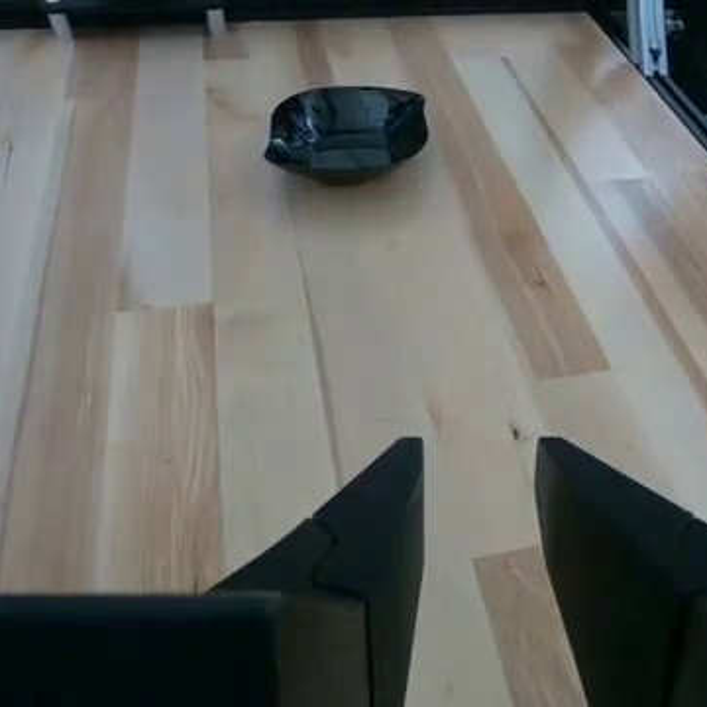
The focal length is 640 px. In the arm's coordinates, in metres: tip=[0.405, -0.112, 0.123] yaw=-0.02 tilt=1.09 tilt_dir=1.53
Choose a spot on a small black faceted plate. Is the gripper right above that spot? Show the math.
Small black faceted plate: at (346, 128)
Spot straight below the gripper: (450, 689)
Gap right in the picture: about -0.054 m
Gap up in the picture: about 0.288 m
Picture right, in the arm's axes = (cos(yaw), sin(yaw)) = (cos(-0.02), sin(-0.02)) = (1.000, -0.020)
Picture up, in the arm's axes = (-sin(yaw), cos(yaw)) = (0.020, 1.000)
Move = gap right * picture right + gap up * picture up = -0.054 * (1.000, -0.020) + 0.288 * (0.020, 1.000) = (-0.048, 0.289) m
Target = tip + move = (0.405, -0.112) + (-0.048, 0.289) = (0.357, 0.177) m
Length of the move = sqrt((-0.048)^2 + 0.289^2) = 0.293 m
Lined up (within 0.02 m)? 0.293 >= 0.02, so no
